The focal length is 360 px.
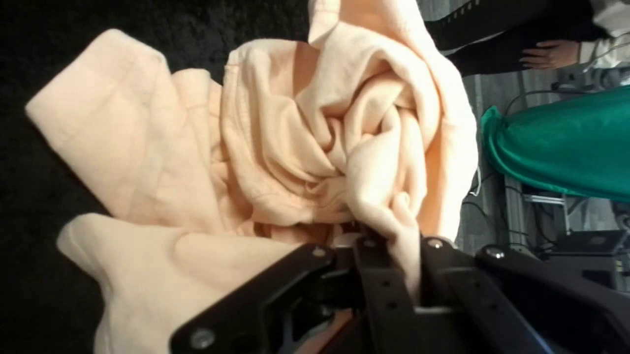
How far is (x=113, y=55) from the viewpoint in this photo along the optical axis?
0.542 ft

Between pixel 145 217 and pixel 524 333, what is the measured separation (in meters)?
0.153

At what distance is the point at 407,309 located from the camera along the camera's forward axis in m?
0.088

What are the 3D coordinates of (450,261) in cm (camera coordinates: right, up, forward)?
(4.3, -2.6, 11.6)

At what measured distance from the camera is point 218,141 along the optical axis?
178 millimetres

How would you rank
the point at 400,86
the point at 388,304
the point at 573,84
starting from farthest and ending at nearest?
1. the point at 573,84
2. the point at 400,86
3. the point at 388,304

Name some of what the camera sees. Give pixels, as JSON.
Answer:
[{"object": "peach cloth", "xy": [285, 162]}]

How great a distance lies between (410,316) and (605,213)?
2.712 metres

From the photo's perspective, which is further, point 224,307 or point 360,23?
point 360,23

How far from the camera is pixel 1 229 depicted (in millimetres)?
146

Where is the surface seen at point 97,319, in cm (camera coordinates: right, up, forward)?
(-9.8, -6.3, 16.2)

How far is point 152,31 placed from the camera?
19.3 cm

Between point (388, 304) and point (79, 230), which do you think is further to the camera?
point (79, 230)

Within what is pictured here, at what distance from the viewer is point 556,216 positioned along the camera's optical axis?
191.7 cm

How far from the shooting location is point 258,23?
23.4 centimetres

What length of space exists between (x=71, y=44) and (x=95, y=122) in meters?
0.043

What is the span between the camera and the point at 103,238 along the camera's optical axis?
0.152 m

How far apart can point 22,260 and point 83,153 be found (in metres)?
0.050
